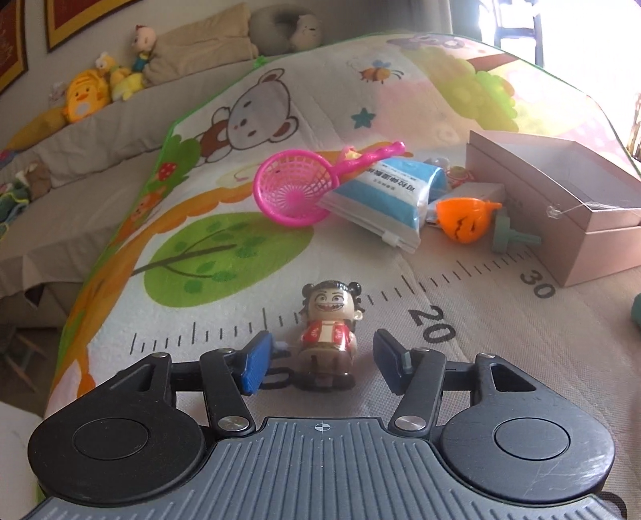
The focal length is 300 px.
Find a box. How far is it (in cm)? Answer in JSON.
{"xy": [575, 244], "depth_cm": 15.5}
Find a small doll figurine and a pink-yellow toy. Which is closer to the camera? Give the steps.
Small doll figurine: pixel (332, 309), depth ≈ 15.0 cm
Pink-yellow toy: pixel (292, 179), depth ≈ 29.6 cm
Comparison: 15.0 < 29.6
Closer: small doll figurine
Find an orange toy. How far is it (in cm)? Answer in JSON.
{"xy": [464, 219], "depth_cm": 20.7}
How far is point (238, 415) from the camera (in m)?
0.06
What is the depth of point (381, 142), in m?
0.47
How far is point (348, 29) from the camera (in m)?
1.00
